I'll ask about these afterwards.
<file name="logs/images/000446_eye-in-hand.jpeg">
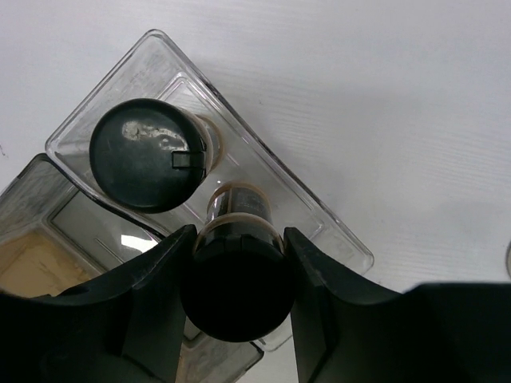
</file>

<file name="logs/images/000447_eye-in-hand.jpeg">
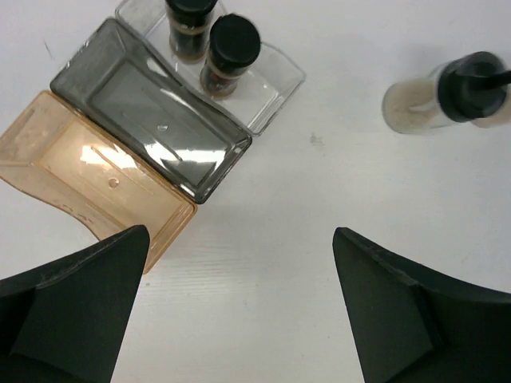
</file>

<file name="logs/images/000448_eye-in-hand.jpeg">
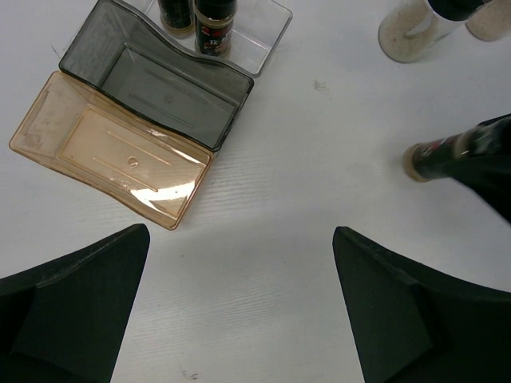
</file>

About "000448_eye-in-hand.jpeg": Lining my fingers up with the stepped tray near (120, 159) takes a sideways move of 136 millimetres to the left.
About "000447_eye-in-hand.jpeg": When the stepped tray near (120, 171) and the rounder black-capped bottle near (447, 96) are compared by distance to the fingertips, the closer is the stepped tray.
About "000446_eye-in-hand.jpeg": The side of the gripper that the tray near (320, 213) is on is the right.
